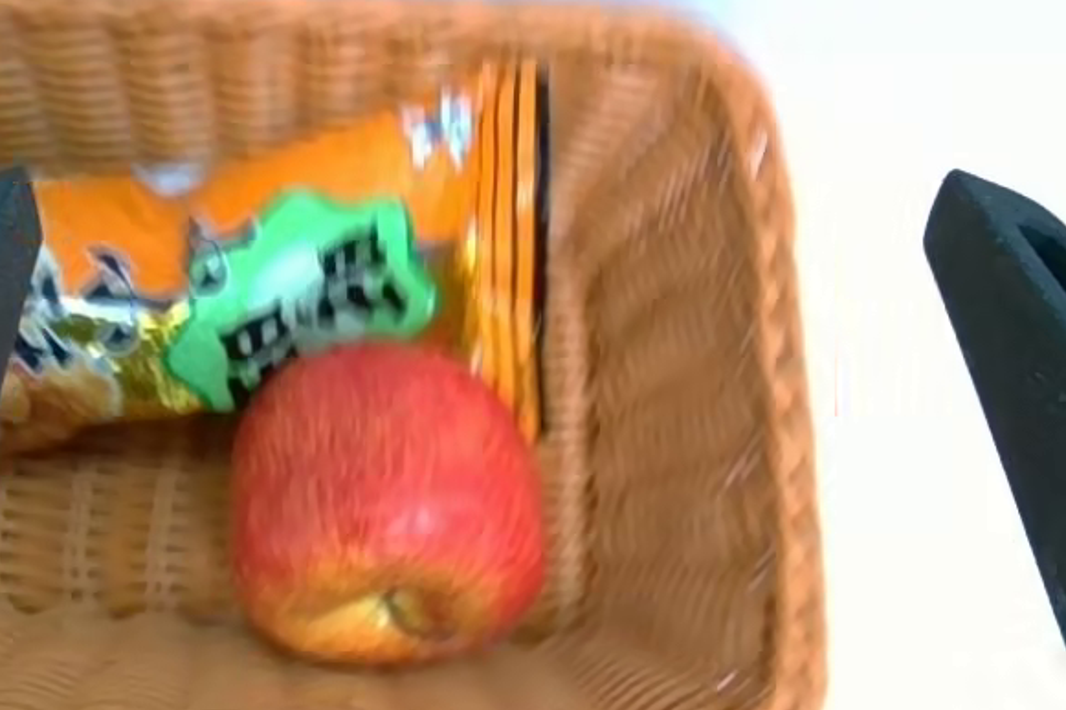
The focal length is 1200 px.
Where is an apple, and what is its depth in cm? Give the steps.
Position in the image: (388, 501)
Edge pixels: (387, 343), (387, 666)
Apparent span = 666 - 343 = 323 px
Actual span ≈ 8.0 cm
Distance from the camera = focal length · actual span / apparent span = 1200 · 8.0 / 323 = 29.7 cm
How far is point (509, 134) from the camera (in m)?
0.316
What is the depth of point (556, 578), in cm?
33.9
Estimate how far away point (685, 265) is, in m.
0.324
